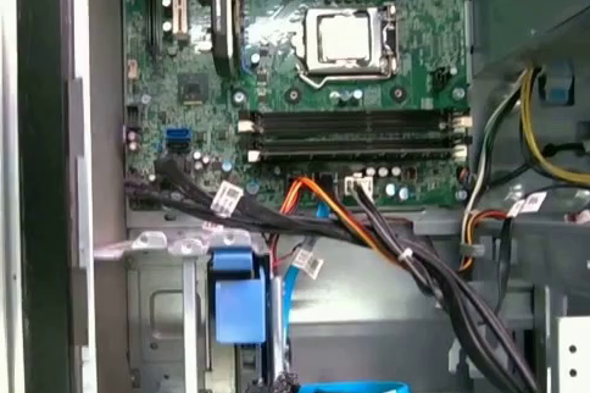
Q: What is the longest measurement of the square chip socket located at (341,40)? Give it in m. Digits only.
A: 0.073
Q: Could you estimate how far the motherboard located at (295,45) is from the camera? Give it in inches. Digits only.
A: 13.5
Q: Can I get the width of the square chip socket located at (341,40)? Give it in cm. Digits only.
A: 4.8
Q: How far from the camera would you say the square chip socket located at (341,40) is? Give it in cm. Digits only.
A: 33.9
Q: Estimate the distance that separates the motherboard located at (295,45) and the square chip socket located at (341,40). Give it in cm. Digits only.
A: 3.3
